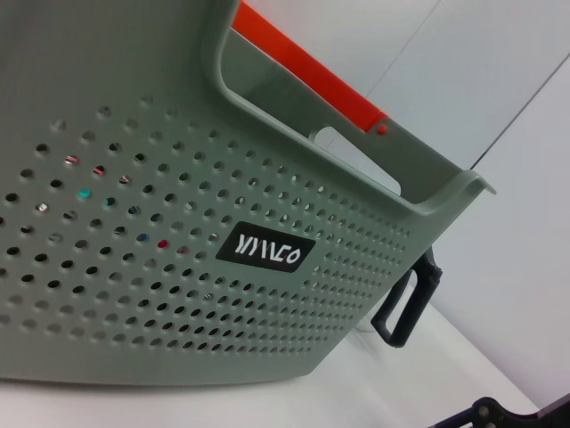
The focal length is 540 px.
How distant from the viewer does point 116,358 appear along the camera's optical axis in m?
0.249

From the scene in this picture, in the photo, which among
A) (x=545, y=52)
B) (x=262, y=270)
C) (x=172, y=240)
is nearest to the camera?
(x=172, y=240)

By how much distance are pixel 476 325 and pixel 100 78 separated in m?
0.863

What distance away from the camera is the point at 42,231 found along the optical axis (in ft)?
0.621

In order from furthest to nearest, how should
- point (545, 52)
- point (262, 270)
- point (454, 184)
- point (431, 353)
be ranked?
point (545, 52) → point (431, 353) → point (454, 184) → point (262, 270)

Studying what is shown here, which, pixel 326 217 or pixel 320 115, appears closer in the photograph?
pixel 326 217

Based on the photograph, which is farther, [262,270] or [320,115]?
[320,115]

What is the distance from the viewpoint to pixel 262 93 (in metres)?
0.505

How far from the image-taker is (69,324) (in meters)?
0.222

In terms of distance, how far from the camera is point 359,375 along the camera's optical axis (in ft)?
1.582

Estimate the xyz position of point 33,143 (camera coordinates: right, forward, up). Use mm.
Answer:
(-76, 169, 23)

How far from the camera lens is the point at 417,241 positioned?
348mm

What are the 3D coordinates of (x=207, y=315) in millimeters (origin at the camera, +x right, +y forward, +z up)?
(-35, 265, -48)

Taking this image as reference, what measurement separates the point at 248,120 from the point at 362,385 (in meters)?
0.335

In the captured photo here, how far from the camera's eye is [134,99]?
176 mm

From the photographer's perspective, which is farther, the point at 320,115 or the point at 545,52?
the point at 545,52

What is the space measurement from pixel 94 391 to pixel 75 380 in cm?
1.9

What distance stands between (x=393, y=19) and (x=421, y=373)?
0.384 meters

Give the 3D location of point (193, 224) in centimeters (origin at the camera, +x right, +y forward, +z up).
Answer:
(-3.5, 22.3, -0.3)

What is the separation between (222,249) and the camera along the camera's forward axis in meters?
0.240

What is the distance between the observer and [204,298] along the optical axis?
0.256 meters

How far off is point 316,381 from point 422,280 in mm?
169

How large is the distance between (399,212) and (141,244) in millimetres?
154
